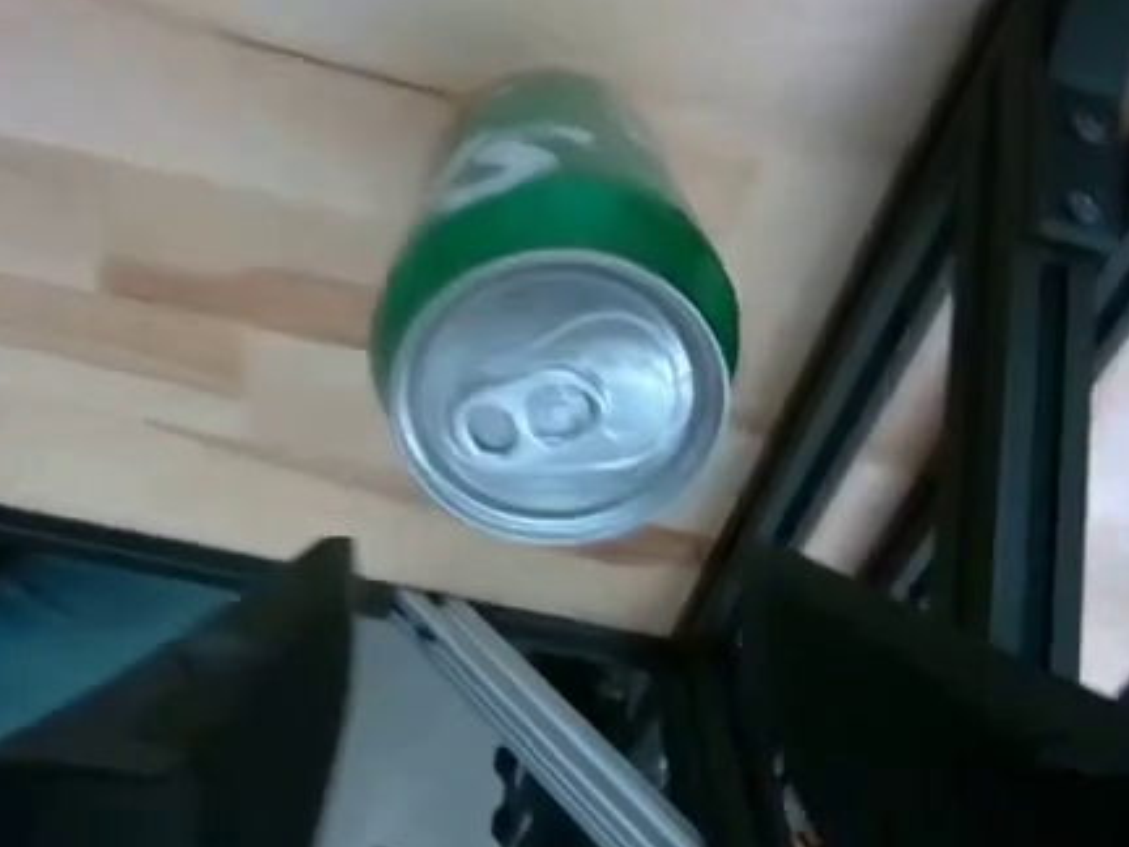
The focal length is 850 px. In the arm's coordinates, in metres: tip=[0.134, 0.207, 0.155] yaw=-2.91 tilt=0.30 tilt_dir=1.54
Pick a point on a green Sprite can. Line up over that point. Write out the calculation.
Green Sprite can: at (555, 367)
Going straight down, the gripper lands at: (566, 427)
Gap right in the image: about -0.003 m
Gap up in the image: about 0.011 m
Image right, in the arm's axes = (cos(yaw), sin(yaw)) = (cos(-2.91), sin(-2.91)) = (-0.973, -0.230)
Image up, in the arm's axes = (-sin(yaw), cos(yaw)) = (0.230, -0.973)
Move = gap right * image right + gap up * image up = -0.003 * (-0.973, -0.230) + 0.011 * (0.230, -0.973) = (0.005, -0.010) m
New position = tip + move = (0.134, 0.207) + (0.005, -0.010) = (0.139, 0.197) m
Distance to move = sqrt(0.005^2 + (-0.010)^2) = 0.011 m
Lined up to begin with (within 0.02 m)? 0.011 < 0.02, so yes
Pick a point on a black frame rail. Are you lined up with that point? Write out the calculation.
Black frame rail: at (963, 315)
Going straight down, the gripper lands at: (566, 427)
Gap right in the image: about 0.088 m
Gap up in the image: about -0.010 m (as if seen from straight overhead; perspective puts the point's pixel above the landing spot)
Image right, in the arm's axes = (cos(yaw), sin(yaw)) = (cos(-2.91), sin(-2.91)) = (-0.973, -0.230)
Image up, in the arm's axes = (-sin(yaw), cos(yaw)) = (0.230, -0.973)
Move = gap right * image right + gap up * image up = 0.088 * (-0.973, -0.230) + (-0.010) * (0.230, -0.973) = (-0.088, -0.011) m
New position = tip + move = (0.134, 0.207) + (-0.088, -0.011) = (0.046, 0.196) m
Distance to move = sqrt((-0.088)^2 + (-0.011)^2) = 0.089 m
Lined up (within 0.02 m)? 0.089 >= 0.02, so no
